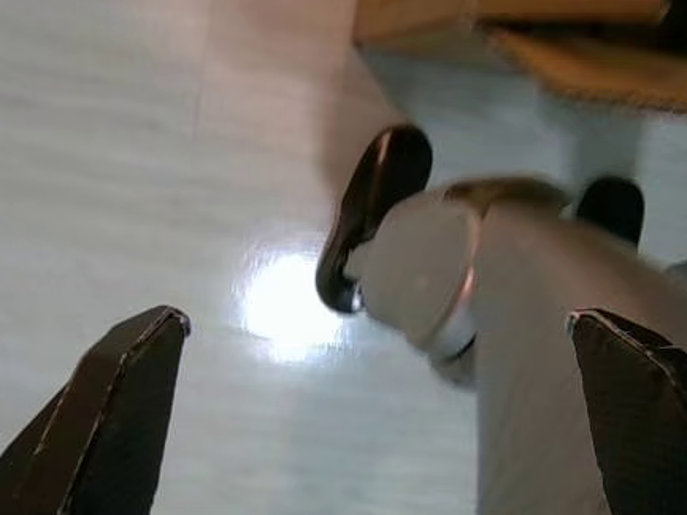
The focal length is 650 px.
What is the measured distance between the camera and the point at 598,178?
0.63m

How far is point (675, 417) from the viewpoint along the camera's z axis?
0.08 metres

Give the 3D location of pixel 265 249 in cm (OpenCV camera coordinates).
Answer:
(-7.4, -0.7, 61.8)

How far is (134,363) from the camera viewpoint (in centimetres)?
8.6

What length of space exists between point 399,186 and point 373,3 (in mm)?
164

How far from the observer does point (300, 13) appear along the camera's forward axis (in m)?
0.56

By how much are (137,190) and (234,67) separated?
142 mm

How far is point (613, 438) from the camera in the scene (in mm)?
99

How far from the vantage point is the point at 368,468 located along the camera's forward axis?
2.306 ft

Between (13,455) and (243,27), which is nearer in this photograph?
(13,455)

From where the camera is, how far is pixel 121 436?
0.08m

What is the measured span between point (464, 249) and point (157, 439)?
0.21m

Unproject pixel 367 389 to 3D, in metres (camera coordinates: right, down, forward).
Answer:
(0.024, 0.137, 0.674)

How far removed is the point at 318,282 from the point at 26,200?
27.7 cm

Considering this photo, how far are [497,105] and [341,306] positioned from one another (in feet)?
0.79

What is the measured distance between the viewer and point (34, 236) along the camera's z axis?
1.932 ft

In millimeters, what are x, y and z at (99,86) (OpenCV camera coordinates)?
(-212, -149, 560)

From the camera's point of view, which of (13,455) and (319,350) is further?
(319,350)

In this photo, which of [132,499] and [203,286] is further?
[203,286]

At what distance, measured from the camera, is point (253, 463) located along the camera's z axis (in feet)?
2.24

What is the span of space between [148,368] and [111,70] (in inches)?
20.82
